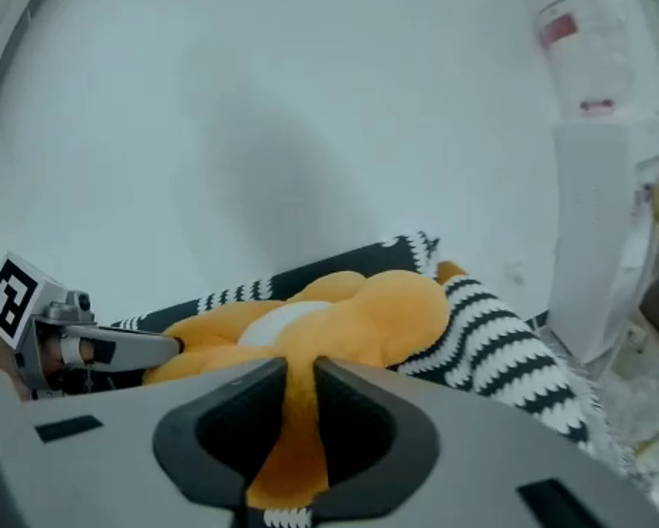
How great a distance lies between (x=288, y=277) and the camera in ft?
2.15

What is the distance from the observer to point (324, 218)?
0.62 meters

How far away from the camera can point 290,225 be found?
62.8 centimetres

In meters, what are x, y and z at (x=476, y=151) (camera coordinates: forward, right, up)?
(0.524, 0.426, 0.310)

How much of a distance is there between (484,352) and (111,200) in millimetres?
1231

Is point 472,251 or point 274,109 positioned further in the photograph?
point 472,251

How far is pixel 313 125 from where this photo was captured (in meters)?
0.51

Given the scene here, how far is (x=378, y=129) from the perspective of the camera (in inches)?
20.20

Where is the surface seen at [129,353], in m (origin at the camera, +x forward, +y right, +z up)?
(0.122, -0.152, -0.073)

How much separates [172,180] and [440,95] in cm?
83.5

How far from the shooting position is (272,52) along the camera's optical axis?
0.42 meters

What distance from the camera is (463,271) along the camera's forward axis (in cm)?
57.1

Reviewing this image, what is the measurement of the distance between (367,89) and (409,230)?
40.2 centimetres

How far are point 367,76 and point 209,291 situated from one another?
848mm

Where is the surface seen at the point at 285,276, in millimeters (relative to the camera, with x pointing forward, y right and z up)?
(661, -134, -38)

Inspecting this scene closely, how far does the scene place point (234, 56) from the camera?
0.42 meters

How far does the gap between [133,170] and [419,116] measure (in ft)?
3.04

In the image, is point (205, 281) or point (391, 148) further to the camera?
point (205, 281)

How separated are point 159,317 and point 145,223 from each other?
1.332ft

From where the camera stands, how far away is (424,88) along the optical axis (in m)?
0.46
